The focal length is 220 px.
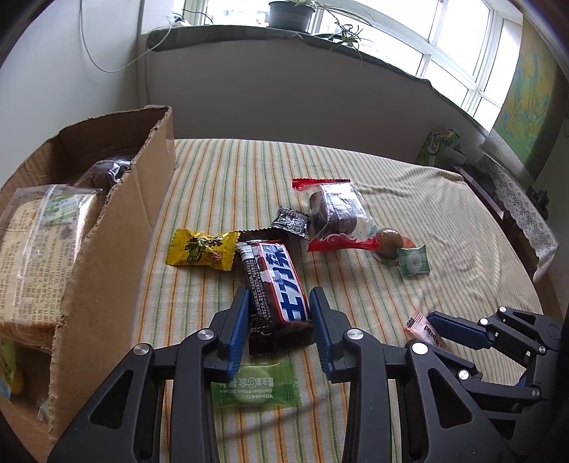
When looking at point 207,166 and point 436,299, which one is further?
point 207,166

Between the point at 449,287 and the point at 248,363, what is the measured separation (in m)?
0.190

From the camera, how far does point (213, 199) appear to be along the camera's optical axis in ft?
0.583

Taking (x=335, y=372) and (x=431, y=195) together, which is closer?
(x=335, y=372)

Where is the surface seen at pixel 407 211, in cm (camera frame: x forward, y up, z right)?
(22.4, 3.0, 14.8)

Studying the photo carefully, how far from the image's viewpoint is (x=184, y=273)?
0.426 ft

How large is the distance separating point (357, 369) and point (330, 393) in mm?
52

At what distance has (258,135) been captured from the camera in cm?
65.7

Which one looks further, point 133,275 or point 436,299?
point 436,299

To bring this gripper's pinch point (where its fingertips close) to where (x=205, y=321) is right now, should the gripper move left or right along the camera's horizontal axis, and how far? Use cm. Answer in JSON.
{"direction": "left", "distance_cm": 4.2}

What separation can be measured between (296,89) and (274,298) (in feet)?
2.123

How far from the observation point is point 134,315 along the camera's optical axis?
103 mm

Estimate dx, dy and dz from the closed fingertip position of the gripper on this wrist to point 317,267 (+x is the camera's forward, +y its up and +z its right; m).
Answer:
(0.022, 0.013, 0.026)

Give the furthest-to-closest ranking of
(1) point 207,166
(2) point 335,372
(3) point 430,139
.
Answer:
(3) point 430,139 > (1) point 207,166 > (2) point 335,372

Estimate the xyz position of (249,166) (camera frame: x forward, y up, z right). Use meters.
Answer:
(0.217, 0.073, -0.032)

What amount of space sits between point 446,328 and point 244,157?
24.8cm

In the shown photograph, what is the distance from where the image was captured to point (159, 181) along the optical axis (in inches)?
5.74

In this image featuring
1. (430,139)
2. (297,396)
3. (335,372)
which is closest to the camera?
(335,372)

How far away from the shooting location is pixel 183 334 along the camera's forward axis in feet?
0.343

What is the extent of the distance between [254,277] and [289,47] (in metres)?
0.642

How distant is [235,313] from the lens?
0.094 meters

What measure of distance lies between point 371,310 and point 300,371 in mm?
66

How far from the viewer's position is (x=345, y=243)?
0.149m

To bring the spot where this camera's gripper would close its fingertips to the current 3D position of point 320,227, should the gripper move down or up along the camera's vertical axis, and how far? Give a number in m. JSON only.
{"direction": "up", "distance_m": 0.041}

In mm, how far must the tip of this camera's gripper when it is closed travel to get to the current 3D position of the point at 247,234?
45

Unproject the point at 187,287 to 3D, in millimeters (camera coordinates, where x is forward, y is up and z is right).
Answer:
(124, -31, -57)

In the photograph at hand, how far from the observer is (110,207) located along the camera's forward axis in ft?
0.241
